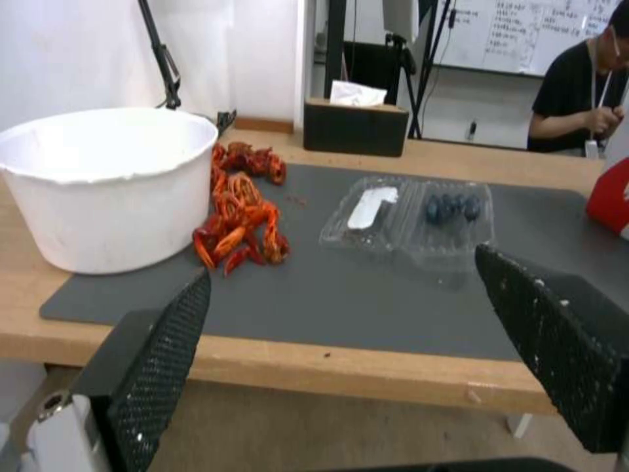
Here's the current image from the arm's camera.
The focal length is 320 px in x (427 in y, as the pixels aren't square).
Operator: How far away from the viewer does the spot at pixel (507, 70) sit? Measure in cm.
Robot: Its depth is about 256.0 cm.
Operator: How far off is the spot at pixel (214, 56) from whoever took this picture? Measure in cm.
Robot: 80.2 cm from the camera.
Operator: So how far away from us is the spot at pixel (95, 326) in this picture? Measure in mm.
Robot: I'd say 286 mm.
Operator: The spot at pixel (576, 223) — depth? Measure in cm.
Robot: Somewhere near 52.8 cm.
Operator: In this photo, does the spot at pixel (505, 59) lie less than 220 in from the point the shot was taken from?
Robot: Yep.
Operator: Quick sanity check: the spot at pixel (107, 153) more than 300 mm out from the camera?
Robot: Yep.
